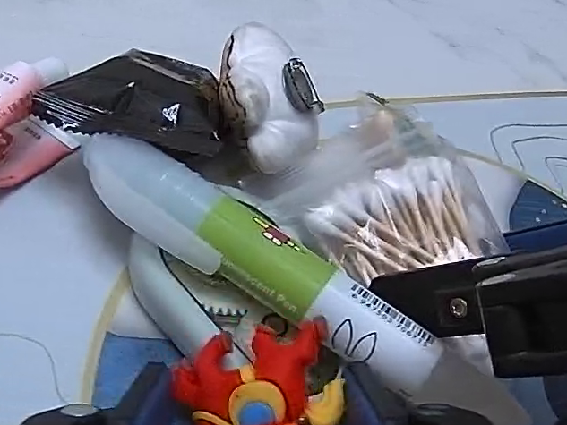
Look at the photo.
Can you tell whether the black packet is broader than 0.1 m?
no
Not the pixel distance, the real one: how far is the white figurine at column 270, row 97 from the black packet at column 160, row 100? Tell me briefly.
They're about 0.035 m apart.
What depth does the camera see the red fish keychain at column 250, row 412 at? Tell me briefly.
About 0.137 m from the camera.
